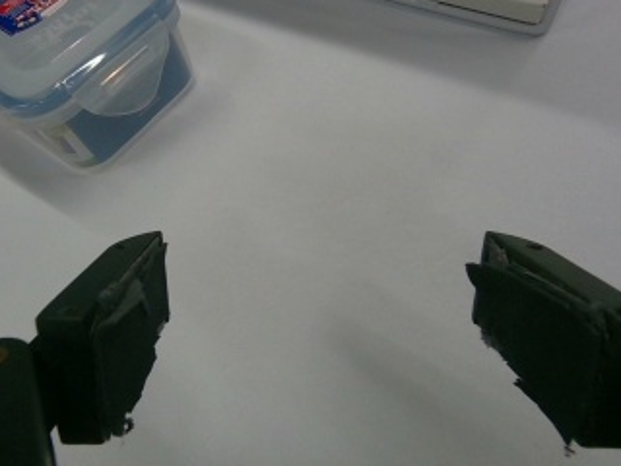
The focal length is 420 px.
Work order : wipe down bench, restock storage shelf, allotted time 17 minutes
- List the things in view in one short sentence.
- There is a clear plastic container with some blue on it, part of a pale object at the top edge, and two dark gripper fingers.
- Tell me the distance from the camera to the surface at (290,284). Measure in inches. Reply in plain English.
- From where the picture was taken, the surface at (290,284) is about 6.5 in away.
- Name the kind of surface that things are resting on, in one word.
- Tabletop
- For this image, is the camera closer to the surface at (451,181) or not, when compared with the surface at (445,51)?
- yes
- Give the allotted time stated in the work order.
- 17 minutes
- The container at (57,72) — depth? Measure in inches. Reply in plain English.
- The container at (57,72) appears at a camera distance of 6.3 in.
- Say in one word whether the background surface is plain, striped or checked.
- Plain
